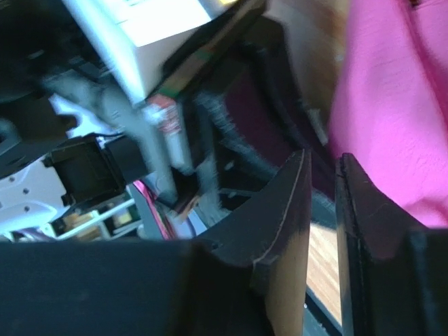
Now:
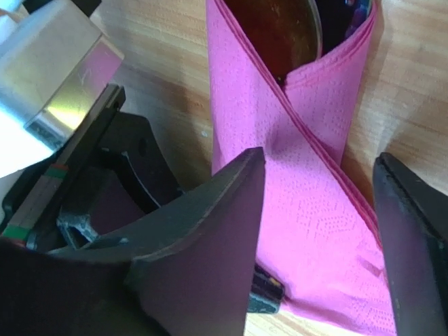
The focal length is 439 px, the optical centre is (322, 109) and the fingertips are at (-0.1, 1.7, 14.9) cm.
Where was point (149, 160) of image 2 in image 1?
[279, 63]
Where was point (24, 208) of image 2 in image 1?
[175, 76]
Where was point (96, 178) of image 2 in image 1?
[233, 67]
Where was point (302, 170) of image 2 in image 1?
[410, 98]
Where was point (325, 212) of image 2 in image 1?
[425, 149]
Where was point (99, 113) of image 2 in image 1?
[246, 12]
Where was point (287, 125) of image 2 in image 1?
[407, 47]
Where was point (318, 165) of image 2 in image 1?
[425, 96]
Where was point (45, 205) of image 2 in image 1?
[191, 77]
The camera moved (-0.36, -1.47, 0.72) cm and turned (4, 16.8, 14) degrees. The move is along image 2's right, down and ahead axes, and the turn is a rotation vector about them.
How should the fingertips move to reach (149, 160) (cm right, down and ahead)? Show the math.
Match in image 1: (279, 63)
Lens distortion: small
Corrected for the turn = (279, 63) rotated by (-4, -16.8, -14) degrees = (136, 121)
Parallax in y = 121 - 160 = -39 px
Pixels from centre = 121 - 109 = 12 px
Depth = (focal length · move down - pixels from centre · move ahead) / parallax = (439 · (-1.47) - 12 · 0.72) / (-39) = (-645.33 - 8.64) / (-39) = -653.97 / (-39) = 16.8 cm
Right of the camera = (x - centre x) · depth / focal length = (149 - 322) · 16.8 / 439 = -6.6 cm
Down from the camera = (y - centre y) · depth / focal length = (160 - 109) · 16.8 / 439 = 2.0 cm
Offset = (right, down, depth) - fingertips = (-6.6, 2.0, 16.8) - (-0.1, 1.7, 14.9) = (-6.5, 0.3, 1.9) cm
Between the fingers? no
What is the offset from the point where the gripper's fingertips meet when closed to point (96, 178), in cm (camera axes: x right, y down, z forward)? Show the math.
Match in image 1: (233, 67)
Lens distortion: small
Corrected for the turn = (233, 67) rotated by (-4, -16.8, -14) degrees = (83, 137)
Parallax in y = 137 - 178 = -41 px
Pixels from centre = 137 - 109 = 28 px
Depth = (focal length · move down - pixels from centre · move ahead) / parallax = (439 · (-1.47) - 28 · 0.72) / (-41) = (-645.33 - 20.16) / (-41) = -665.49 / (-41) = 16.2 cm
Right of the camera = (x - centre x) · depth / focal length = (96 - 322) · 16.2 / 439 = -8.3 cm
Down from the camera = (y - centre y) · depth / focal length = (178 - 109) · 16.2 / 439 = 2.5 cm
Offset = (right, down, depth) - fingertips = (-8.3, 2.5, 16.2) - (-0.1, 1.7, 14.9) = (-8.2, 0.8, 1.3) cm
Between the fingers? no
